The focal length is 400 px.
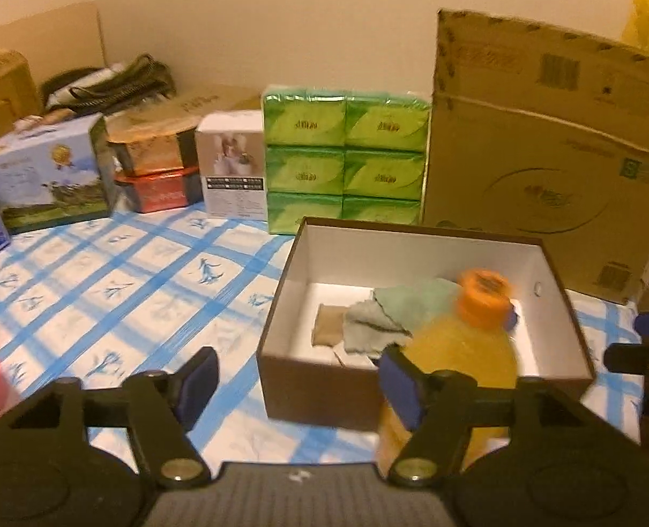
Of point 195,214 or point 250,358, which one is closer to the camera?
point 250,358

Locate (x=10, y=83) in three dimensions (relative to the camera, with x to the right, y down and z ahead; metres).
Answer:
(-1.089, -0.632, 0.967)

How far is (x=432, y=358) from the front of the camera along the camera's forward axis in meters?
0.221

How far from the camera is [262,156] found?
0.679 meters

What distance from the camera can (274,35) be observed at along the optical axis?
1138 mm

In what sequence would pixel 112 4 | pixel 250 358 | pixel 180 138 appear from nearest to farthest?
pixel 250 358, pixel 180 138, pixel 112 4

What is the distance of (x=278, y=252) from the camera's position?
0.680 metres

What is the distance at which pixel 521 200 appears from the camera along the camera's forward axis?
56.1 centimetres

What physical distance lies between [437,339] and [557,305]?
317mm

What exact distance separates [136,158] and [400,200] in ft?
1.692

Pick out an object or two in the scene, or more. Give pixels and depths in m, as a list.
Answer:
- blue-checked cloth (97, 283): 0.604 m
- green tissue packs (352, 157): 0.636 m

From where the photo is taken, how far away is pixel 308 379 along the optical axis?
1.188ft

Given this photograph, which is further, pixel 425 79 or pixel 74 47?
pixel 74 47

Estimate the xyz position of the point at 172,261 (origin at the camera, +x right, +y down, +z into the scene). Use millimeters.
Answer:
(-261, -3, 655)

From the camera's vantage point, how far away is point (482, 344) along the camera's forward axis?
0.681ft

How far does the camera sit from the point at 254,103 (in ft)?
3.803

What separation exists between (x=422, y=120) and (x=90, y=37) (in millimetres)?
1658

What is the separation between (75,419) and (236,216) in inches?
27.95
